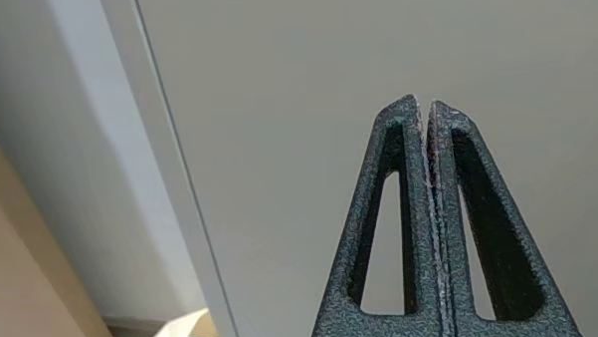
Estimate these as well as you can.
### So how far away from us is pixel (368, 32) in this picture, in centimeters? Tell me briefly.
Pixel (368, 32) appears at a camera distance of 23.8 cm.

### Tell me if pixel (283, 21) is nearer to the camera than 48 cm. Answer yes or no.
Yes

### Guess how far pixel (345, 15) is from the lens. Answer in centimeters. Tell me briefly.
Along the camera's viewing axis, pixel (345, 15) is 23.5 cm out.

